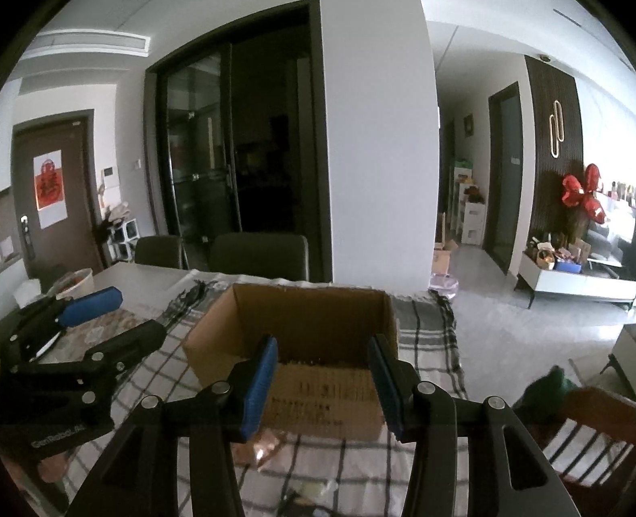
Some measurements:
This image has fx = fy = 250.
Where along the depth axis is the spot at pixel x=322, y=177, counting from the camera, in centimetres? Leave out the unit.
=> 131
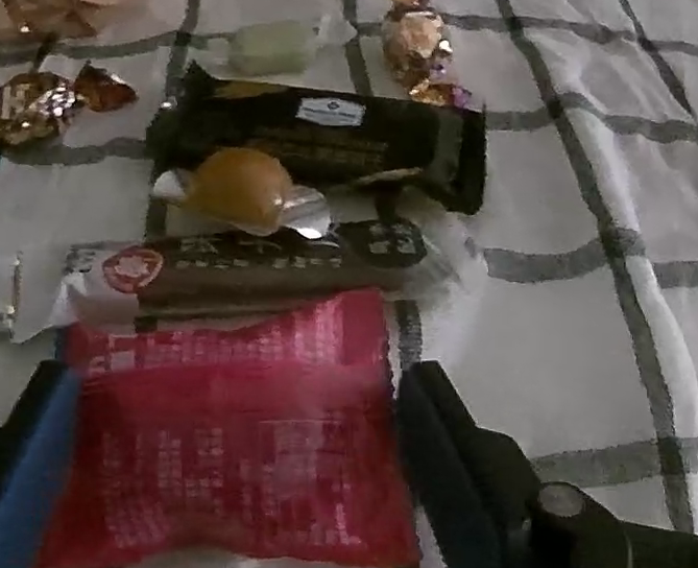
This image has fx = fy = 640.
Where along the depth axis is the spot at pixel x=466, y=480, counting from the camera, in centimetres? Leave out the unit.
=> 9
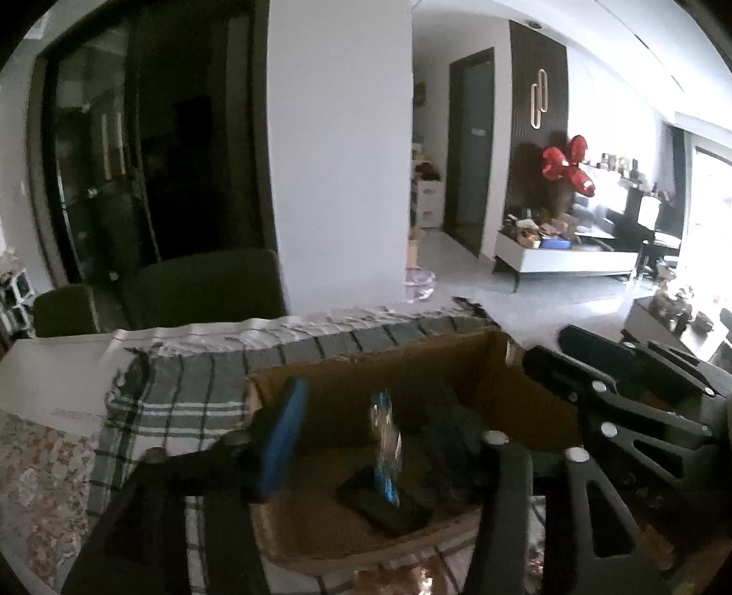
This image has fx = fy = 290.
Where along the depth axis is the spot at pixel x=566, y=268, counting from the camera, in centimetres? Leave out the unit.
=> 204
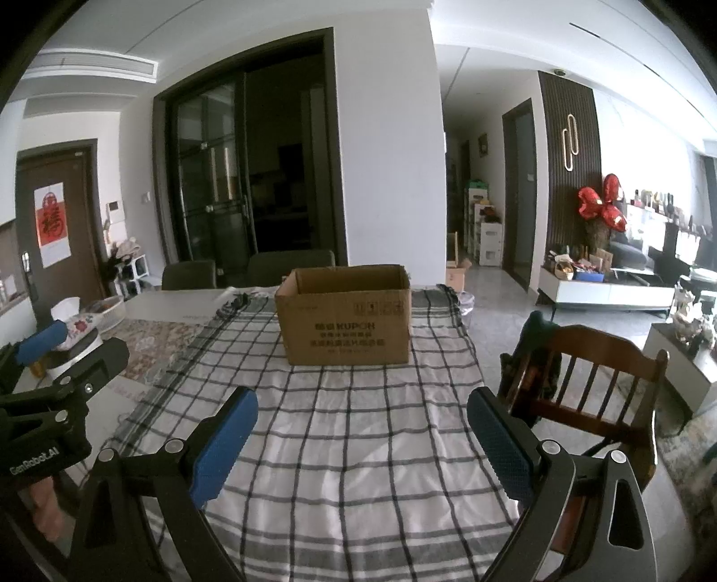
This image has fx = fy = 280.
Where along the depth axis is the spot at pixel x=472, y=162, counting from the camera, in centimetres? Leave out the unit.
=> 388
